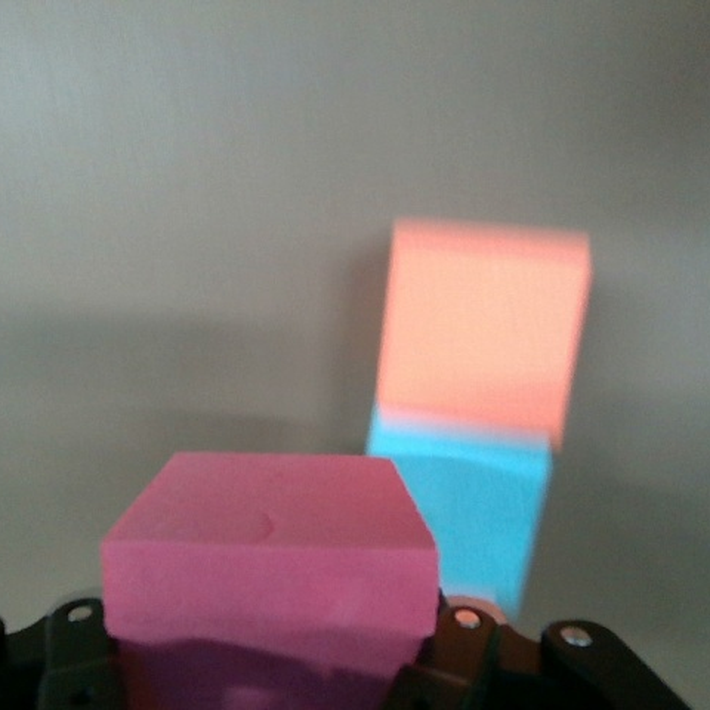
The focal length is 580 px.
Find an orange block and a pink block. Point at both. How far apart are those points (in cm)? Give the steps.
Orange block: pixel (485, 299), depth ≈ 17.6 cm
Pink block: pixel (272, 577), depth ≈ 9.8 cm
Offset across the image ≈ 8.1 cm
Depth offset = 17.6 - 9.8 = 7.8 cm
Total distance = √(offset across the image² + depth offset²) = √(8.1² + 7.8²) = 11.2 cm
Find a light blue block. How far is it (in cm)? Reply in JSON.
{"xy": [475, 487], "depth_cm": 18.6}
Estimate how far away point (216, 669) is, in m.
0.101
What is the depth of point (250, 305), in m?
0.246
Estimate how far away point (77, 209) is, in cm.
24.7
